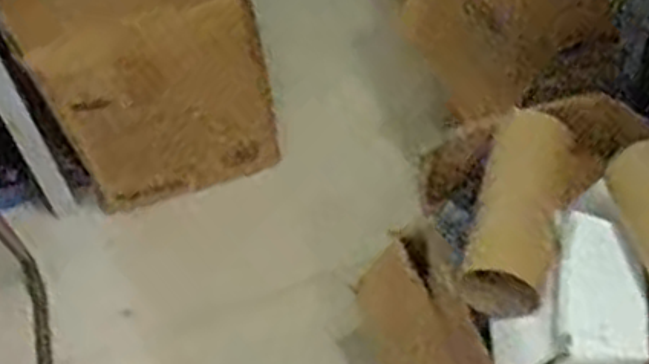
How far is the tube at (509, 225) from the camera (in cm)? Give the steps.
Edge pixels: (545, 113), (493, 317)
Actual size ≈ 23.1 cm
Size in the image = √((545 - 493)² + (317 - 113)²) = 211 px
Focal length ≈ 1030 px
Distance from the camera = focal length · actual size / size in the image = 1030 · 23.1 / 211 = 112.8 cm
